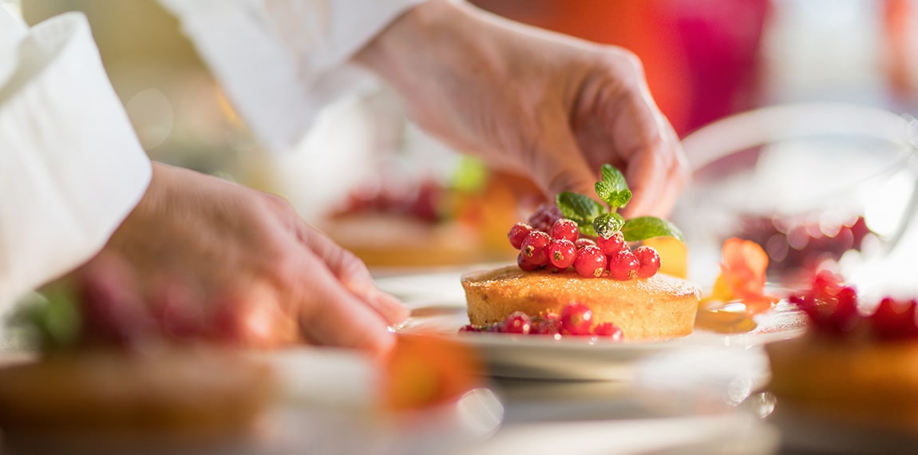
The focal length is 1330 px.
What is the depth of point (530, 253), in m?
0.532
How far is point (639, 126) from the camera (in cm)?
63.7
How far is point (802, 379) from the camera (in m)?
0.410
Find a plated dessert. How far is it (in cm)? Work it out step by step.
Position in the image: (583, 274)
Endpoints: (462, 282), (695, 286)
Size in pixels = √((695 − 462)² + (286 − 282)²) = 233 px
Physical size ≈ 9.2 cm
Depth = focal length × physical size / size in pixels = 1330 × 9.2 / 233 = 52.5 cm
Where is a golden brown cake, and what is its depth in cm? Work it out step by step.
Position in the image: (599, 294)
Endpoints: (464, 287), (697, 309)
Size in pixels = √((697 − 464)² + (309 − 287)²) = 234 px
Physical size ≈ 9.1 cm
Depth = focal length × physical size / size in pixels = 1330 × 9.1 / 234 = 51.7 cm
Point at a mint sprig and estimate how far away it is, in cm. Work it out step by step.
Position in the image: (610, 215)
Endpoints: (559, 194), (683, 238)
Size in pixels = √((683 − 559)² + (238 − 194)²) = 132 px
Physical size ≈ 5.4 cm
Depth = focal length × physical size / size in pixels = 1330 × 5.4 / 132 = 54.4 cm
